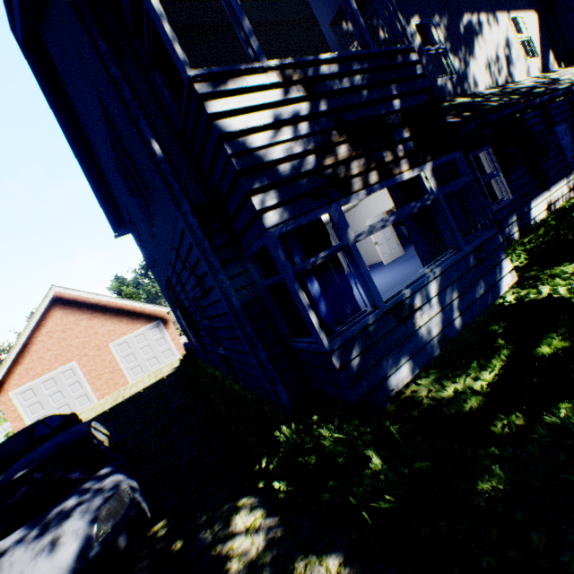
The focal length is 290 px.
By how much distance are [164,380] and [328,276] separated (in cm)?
1523

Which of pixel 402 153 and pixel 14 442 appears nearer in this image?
pixel 402 153

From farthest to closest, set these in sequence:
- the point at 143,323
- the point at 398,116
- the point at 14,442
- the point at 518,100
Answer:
the point at 143,323, the point at 14,442, the point at 518,100, the point at 398,116

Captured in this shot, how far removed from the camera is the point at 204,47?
35.3 feet

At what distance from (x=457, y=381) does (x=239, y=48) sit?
13.9 metres

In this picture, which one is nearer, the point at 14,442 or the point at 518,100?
the point at 518,100

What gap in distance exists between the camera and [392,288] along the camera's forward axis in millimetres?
9039

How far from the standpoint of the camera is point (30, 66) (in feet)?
27.8

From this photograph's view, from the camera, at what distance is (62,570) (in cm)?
321

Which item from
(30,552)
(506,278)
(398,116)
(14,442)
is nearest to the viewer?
(30,552)

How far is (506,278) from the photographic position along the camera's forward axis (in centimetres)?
509

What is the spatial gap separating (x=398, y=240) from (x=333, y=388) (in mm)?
11368

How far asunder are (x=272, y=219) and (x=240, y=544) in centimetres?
376

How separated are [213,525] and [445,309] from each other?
173 inches

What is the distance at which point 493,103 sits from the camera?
242 inches

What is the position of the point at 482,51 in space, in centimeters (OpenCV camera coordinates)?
(556, -668, 815)

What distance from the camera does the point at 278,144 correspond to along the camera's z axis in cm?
355

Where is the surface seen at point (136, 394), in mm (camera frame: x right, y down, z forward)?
(-8547, 6098, 16328)

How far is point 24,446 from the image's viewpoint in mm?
9672

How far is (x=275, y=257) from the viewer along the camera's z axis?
3432mm

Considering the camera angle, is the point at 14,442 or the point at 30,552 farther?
the point at 14,442

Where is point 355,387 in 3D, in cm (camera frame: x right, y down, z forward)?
(84, 122, 350)

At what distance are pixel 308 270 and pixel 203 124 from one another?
85.9 inches
